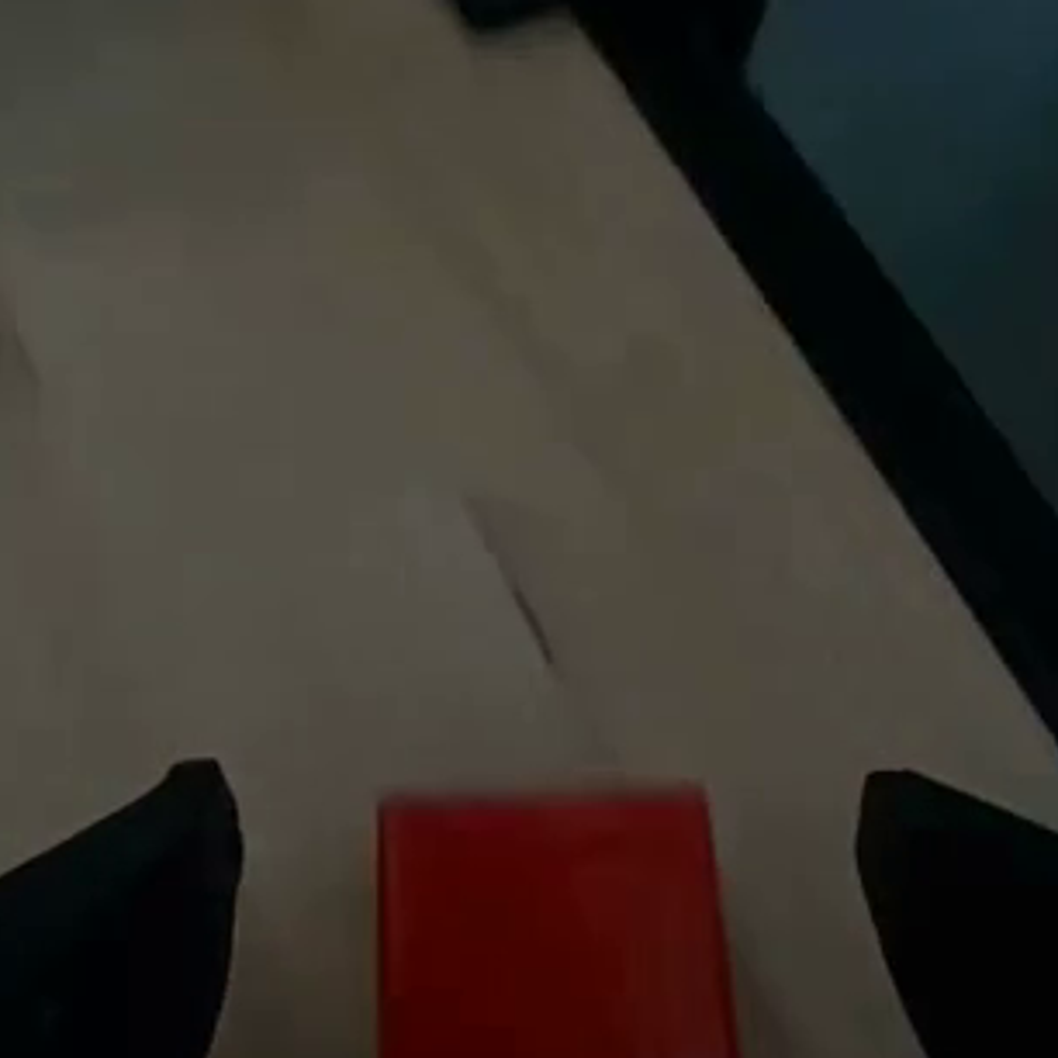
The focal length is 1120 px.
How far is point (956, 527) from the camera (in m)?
0.152
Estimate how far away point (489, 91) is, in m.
0.178
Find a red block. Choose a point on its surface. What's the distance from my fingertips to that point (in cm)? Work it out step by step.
Where the fingertips would meet: pixel (571, 828), depth: about 11.0 cm
Red block: pixel (558, 1004), depth: about 9.4 cm
Forward = object depth - fingertip depth = 9.4 - 11.0 = -1.6 cm
Right of the fingertips: about -0.2 cm
Down from the fingertips: about 1.2 cm
Distance = sqrt(forward^2 + right^2 + down^2) = sqrt((-1.6)^2 + (-0.2)^2 + 1.2^2) = 2.0 cm
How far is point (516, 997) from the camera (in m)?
0.095
